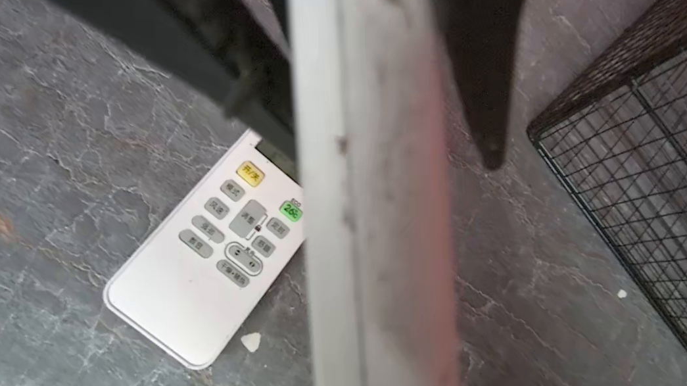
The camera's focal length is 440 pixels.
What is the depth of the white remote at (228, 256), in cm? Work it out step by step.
Physical size ≈ 5.4 cm
Edges: (171, 212), (268, 287)
Size in the image = √((268 - 171)² + (287 - 212)²) = 123 px
Depth = focal length · physical size / size in the image = 440 · 5.4 / 123 = 19.3 cm
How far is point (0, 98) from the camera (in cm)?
20.1
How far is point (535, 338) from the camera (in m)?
0.272
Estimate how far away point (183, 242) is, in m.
0.199
